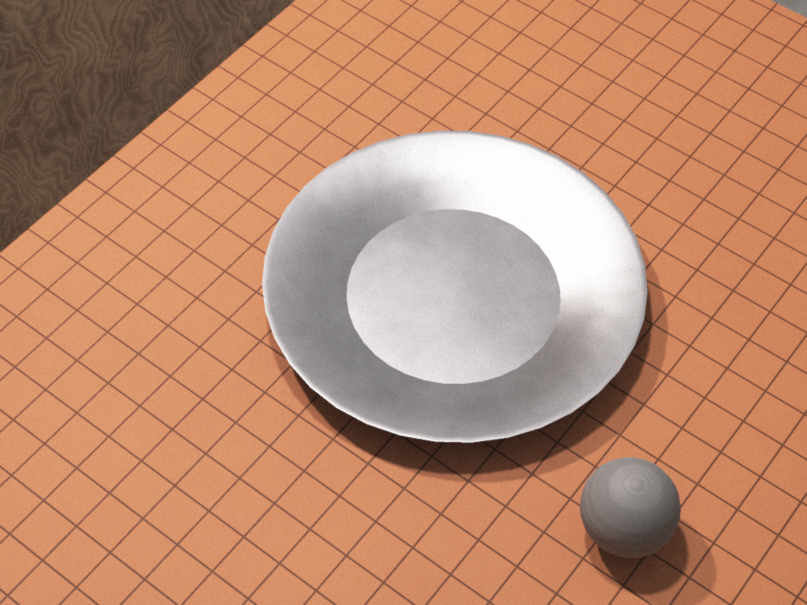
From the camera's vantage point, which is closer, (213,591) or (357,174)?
(213,591)

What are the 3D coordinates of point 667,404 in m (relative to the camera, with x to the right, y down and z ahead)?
(0.123, 0.048, 0.664)

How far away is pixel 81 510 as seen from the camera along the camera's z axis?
632 mm

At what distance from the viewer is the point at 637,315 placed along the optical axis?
669 millimetres

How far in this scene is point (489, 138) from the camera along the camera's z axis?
733 millimetres

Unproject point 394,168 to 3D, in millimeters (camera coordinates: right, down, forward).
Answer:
(-5, -69, 728)

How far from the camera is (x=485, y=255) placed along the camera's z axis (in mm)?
709

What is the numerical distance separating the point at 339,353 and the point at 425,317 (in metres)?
0.048

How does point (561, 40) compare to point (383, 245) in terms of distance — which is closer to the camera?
point (383, 245)

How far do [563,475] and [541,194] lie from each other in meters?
0.154

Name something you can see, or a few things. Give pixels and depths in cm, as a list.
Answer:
- ball [630,507]: 58.9 cm

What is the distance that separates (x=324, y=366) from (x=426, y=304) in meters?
0.065

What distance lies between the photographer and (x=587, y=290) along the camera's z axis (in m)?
0.690

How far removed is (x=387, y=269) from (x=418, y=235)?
0.026 metres

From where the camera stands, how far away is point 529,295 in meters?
0.695

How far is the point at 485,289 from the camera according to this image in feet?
2.286

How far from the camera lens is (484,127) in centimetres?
76.3

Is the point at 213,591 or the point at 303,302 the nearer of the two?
the point at 213,591
